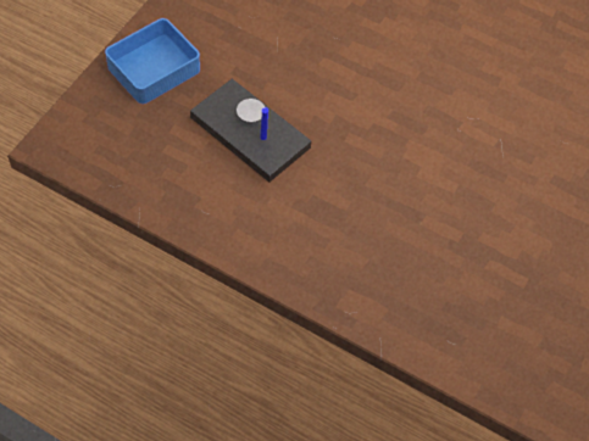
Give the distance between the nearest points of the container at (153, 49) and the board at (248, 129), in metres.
Around 0.047m
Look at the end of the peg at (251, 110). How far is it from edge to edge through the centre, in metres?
Around 0.036m
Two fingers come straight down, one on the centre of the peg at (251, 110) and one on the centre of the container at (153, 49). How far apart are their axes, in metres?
Around 0.158m
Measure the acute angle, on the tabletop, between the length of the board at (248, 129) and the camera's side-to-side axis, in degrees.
Around 43°
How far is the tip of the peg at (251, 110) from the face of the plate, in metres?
Around 0.011m
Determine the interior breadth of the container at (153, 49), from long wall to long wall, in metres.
Around 0.081m
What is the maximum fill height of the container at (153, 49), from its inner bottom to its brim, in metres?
Around 0.028m
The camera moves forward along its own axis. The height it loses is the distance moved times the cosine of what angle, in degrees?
Around 32°
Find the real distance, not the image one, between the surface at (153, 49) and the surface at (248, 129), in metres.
Around 0.193m
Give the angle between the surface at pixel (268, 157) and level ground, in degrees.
Around 0°
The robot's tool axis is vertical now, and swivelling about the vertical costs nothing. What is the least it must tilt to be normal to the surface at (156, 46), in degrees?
Around 1°
